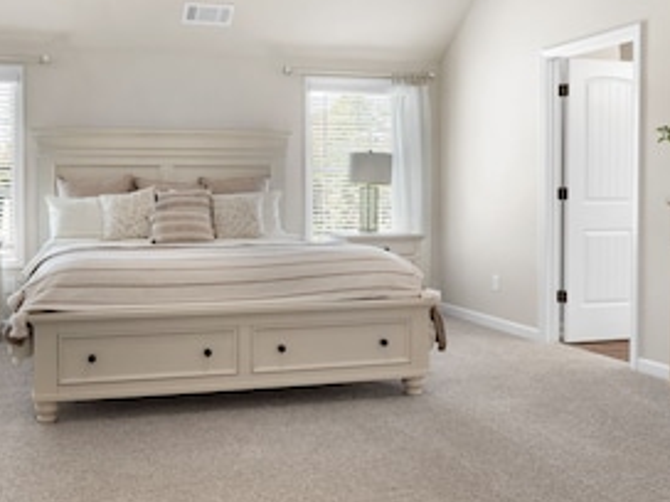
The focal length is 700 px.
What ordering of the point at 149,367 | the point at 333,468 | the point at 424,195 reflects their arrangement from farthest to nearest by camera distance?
1. the point at 424,195
2. the point at 149,367
3. the point at 333,468

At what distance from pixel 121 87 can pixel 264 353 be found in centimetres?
290

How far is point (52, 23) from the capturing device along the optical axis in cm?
504

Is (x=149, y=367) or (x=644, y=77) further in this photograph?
(x=644, y=77)

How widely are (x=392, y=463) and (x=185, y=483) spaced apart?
2.71ft

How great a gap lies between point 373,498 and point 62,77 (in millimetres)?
4121

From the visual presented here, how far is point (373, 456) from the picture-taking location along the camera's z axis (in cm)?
297

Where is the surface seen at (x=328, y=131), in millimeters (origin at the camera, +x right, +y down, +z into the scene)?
(-92, -1055, 6166)

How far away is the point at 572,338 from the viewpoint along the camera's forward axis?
5370mm

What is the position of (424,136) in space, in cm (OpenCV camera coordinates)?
(73, -101, 627)

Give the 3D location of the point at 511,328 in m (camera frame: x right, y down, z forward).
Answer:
(1.26, 0.56, 5.61)

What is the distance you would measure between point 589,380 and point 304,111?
3.03 meters

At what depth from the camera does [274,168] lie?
19.2ft

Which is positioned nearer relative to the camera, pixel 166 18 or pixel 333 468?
pixel 333 468

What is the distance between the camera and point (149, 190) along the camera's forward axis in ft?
16.1

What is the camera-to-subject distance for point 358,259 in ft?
12.4

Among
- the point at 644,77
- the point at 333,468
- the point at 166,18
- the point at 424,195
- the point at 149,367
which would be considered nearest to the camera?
the point at 333,468

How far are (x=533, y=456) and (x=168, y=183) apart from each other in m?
3.40

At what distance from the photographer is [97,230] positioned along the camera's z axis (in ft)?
15.7

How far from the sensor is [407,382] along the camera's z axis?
3888 mm

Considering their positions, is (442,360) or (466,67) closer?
(442,360)

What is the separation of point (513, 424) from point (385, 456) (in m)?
0.78

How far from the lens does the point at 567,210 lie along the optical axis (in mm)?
5302
